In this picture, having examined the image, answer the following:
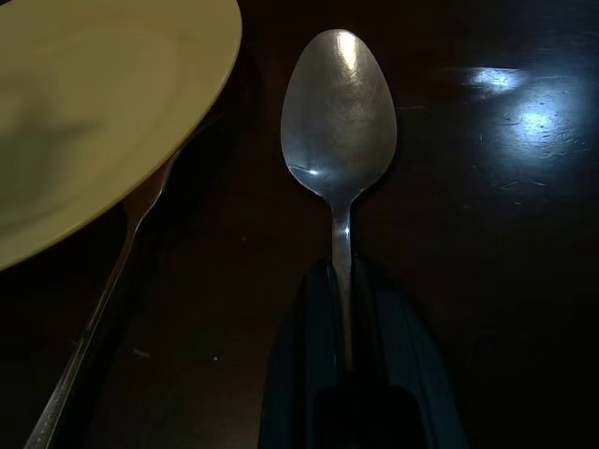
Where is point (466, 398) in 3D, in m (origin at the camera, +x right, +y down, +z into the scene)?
(0.041, 0.044, 0.091)

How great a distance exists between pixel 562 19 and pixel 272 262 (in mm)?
142

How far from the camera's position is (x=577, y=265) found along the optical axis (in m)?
0.100

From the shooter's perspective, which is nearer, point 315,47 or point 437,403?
point 437,403

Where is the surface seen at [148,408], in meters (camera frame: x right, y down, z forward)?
(-0.043, 0.055, 0.110)

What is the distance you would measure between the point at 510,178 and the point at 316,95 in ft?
0.216

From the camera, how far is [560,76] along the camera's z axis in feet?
0.427

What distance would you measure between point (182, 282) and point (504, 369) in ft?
0.314

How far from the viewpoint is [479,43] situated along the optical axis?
0.472ft

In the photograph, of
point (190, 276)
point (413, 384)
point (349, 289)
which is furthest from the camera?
point (190, 276)

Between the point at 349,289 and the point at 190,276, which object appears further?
the point at 190,276

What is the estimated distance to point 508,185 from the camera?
0.374 ft

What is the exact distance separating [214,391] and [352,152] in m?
0.079

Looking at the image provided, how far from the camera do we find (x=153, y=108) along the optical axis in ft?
0.473

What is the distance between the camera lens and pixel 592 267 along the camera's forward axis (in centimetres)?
9.9

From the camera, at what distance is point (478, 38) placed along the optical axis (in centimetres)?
14.5

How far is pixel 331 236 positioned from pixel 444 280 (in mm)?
35

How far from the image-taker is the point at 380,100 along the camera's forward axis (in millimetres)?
128

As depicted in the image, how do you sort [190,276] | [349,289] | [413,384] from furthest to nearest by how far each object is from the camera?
[190,276] → [349,289] → [413,384]

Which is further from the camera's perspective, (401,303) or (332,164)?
(332,164)

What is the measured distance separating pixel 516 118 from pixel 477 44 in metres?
0.038

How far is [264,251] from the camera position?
0.119 m

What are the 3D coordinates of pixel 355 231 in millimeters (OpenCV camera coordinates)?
(18, 4, 119)
